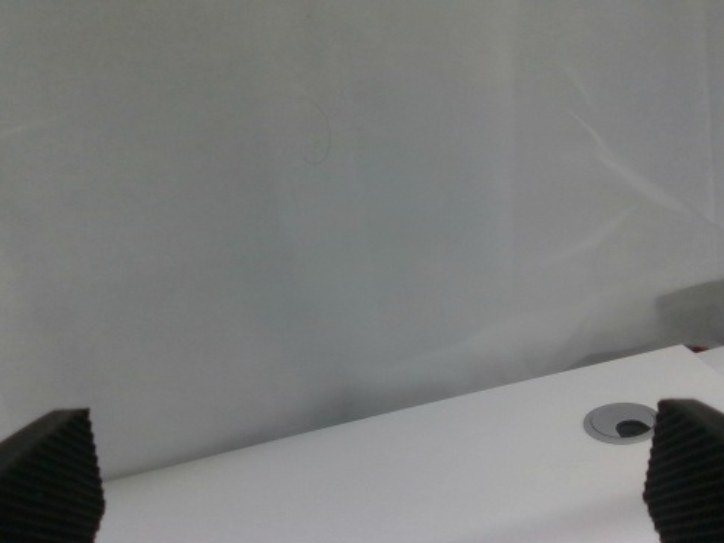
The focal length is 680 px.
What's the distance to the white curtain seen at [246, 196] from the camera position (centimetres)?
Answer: Approximately 56.6 centimetres.
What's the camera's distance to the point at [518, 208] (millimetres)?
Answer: I'd estimate 622 millimetres.
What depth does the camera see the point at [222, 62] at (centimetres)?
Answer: It's about 53.5 centimetres away.
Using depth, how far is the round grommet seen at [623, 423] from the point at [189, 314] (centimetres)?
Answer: They're about 36.2 centimetres apart.
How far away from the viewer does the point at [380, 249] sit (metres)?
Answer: Its depth is about 0.603 metres.
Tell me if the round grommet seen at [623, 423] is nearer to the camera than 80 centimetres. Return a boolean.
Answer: True
